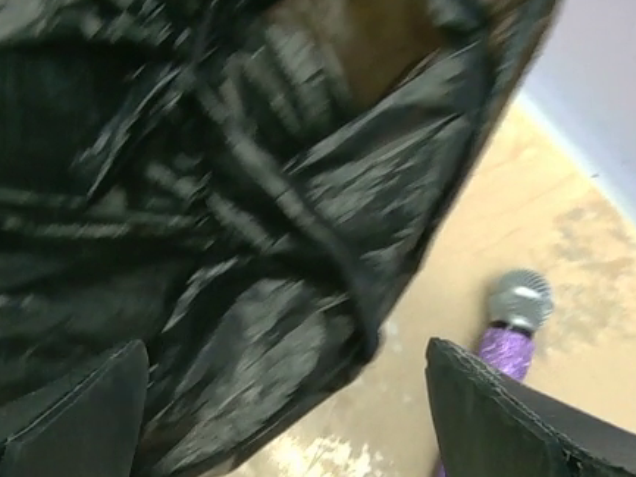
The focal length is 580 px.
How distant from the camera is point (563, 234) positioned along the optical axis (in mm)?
553

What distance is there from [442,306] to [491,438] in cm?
41.1

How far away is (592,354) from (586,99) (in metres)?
0.243

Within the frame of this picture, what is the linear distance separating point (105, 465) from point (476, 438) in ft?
0.240

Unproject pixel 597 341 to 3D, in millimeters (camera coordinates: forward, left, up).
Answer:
(527, -253, -94)

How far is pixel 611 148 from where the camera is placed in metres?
0.584

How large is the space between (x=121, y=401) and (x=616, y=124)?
1.869ft

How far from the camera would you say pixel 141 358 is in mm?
142

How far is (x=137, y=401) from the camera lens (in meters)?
0.135

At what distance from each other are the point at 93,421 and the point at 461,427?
0.074m

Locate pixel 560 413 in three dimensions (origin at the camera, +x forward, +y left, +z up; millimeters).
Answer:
(95, -40, -29)

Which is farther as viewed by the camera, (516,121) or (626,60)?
(516,121)

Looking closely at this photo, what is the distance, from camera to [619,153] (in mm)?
582

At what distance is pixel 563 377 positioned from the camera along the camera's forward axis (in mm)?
509

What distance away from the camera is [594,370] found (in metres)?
0.517

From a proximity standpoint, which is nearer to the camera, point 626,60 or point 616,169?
point 626,60

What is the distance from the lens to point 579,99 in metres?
0.578

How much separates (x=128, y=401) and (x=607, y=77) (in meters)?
0.548

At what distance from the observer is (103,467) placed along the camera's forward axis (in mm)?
109

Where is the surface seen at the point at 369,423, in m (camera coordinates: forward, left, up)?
(0.461, -0.042, -0.150)

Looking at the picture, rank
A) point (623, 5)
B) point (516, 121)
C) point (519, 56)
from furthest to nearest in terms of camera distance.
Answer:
point (516, 121) > point (623, 5) > point (519, 56)

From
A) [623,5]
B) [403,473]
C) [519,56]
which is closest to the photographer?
[519,56]
